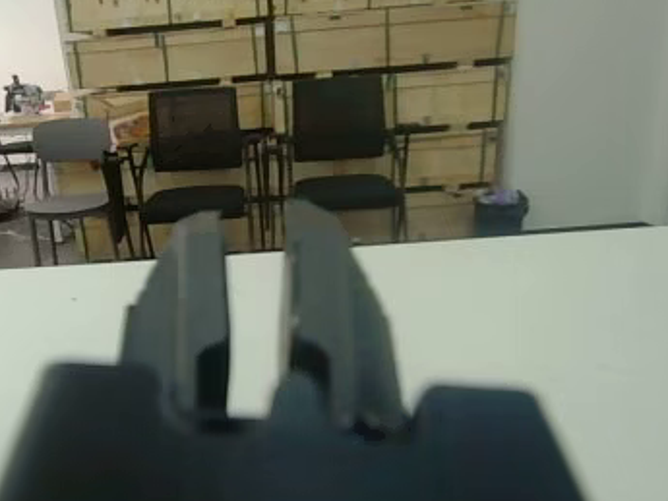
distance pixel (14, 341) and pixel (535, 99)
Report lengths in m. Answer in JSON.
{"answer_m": 2.735}
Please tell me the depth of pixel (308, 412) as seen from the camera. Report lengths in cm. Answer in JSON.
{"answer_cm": 6.2}
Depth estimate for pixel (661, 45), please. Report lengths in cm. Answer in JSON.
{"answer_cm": 262.5}
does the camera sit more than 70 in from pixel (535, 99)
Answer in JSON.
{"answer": true}
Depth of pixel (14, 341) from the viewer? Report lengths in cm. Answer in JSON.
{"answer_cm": 44.5}
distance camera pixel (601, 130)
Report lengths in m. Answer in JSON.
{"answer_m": 2.783}
